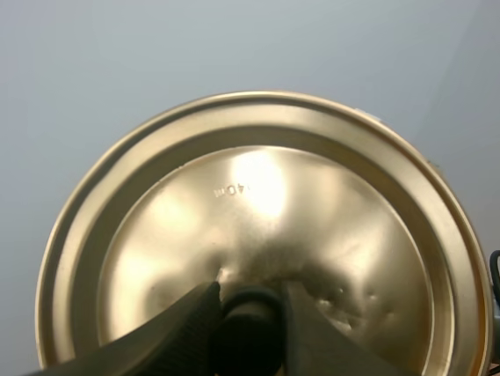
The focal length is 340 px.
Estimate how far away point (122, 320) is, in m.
0.139
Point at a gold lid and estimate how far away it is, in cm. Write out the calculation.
Position in the image: (264, 239)
Edges: (60, 215), (485, 271)
Apparent size = sqrt((485 - 60)^2 + (271 - 215)^2) = 429 px
Real size ≈ 15.9 cm
Distance from the camera = focal length * real size / apparent size = 340 * 15.9 / 429 = 12.6 cm
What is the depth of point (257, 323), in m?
0.107
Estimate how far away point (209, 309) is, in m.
0.109
